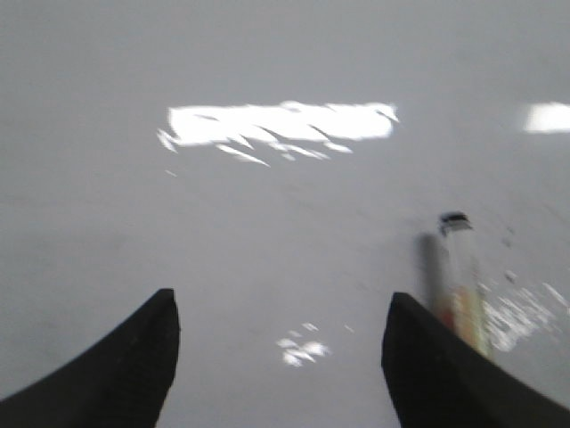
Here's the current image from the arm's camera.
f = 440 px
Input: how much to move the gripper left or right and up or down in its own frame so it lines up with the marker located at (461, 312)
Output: Right by 0.093m, then down by 0.065m
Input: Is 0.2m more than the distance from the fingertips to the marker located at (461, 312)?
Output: Yep
